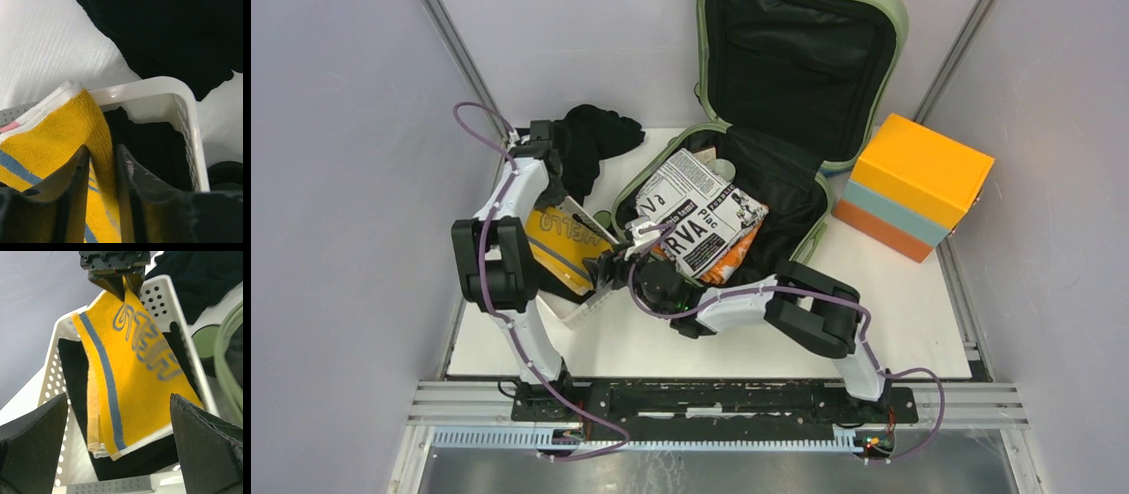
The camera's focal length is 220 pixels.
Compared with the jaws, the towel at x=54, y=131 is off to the left.
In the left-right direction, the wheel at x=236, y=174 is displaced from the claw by 12.4 cm to the right.
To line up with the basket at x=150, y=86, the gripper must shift right.
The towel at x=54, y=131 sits 14.0 cm from the camera.
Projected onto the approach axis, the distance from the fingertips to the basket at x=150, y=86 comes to 2.2 cm.
